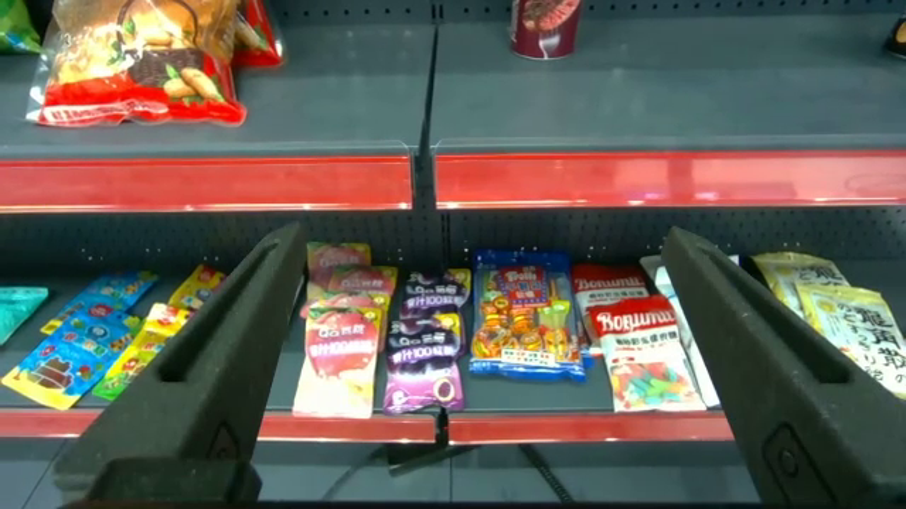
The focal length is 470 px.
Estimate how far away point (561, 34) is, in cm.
43.7
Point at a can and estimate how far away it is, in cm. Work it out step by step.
Position in the image: (532, 43)
Edges: (510, 29), (576, 29)
Size in the image = 576 − 510 = 66 px
Actual size ≈ 6.4 cm
Distance = focal length × actual size ÷ size in the image = 470 × 6.4 ÷ 66 = 45.6 cm
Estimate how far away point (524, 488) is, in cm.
88.5
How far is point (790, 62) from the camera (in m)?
0.43
